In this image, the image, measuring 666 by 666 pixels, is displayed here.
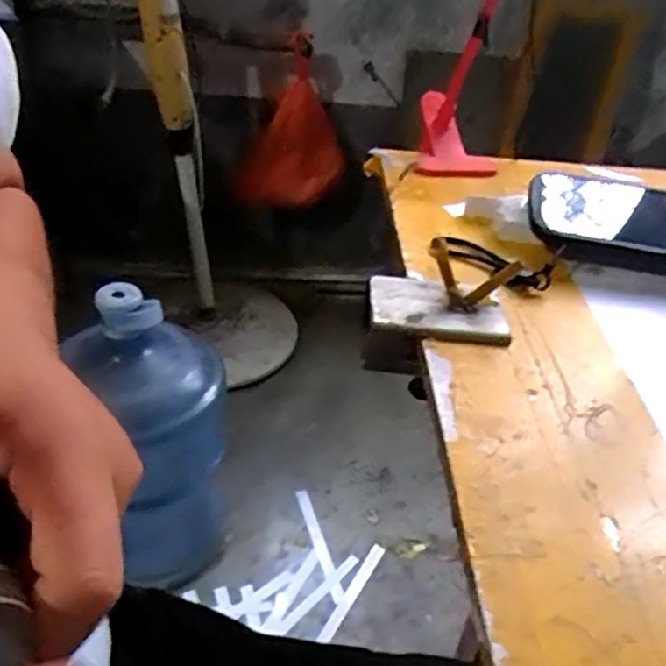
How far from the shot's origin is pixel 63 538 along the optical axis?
0.525ft

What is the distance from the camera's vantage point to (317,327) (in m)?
1.561

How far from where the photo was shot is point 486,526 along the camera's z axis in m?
0.286

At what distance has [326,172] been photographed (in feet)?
5.128

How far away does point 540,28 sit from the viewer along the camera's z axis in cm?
141.8

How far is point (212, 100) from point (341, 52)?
30.5 centimetres

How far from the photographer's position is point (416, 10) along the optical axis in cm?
141.5

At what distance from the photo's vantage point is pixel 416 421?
1349 mm

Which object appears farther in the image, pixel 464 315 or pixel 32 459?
pixel 464 315

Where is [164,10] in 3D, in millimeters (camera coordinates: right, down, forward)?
(-280, -537, 1128)

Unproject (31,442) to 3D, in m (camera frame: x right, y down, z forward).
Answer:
(-0.078, 0.028, 0.173)

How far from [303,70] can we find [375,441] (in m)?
0.793

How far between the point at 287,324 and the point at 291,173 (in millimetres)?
352

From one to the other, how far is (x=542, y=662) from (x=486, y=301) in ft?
0.739

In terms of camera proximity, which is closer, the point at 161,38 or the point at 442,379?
the point at 442,379

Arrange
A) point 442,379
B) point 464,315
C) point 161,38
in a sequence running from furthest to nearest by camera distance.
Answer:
point 161,38 → point 464,315 → point 442,379

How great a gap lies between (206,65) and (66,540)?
4.827 feet

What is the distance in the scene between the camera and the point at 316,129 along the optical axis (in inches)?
59.78

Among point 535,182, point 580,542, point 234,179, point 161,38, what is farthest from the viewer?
point 234,179

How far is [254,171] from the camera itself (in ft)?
5.235

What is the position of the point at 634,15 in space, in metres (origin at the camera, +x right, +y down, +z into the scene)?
(0.618, -0.652, 1.402)

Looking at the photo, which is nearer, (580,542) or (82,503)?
(82,503)

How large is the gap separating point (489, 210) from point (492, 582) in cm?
31.5
